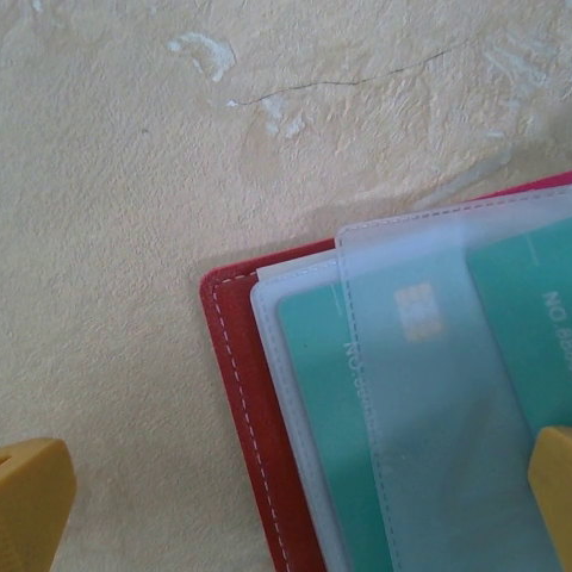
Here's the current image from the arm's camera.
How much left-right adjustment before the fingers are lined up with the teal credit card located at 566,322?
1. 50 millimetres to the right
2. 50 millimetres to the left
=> 1. 50 millimetres to the right
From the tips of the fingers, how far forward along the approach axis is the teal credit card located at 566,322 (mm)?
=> 5 millimetres
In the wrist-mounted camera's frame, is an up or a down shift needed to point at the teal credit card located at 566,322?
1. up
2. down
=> 1. up
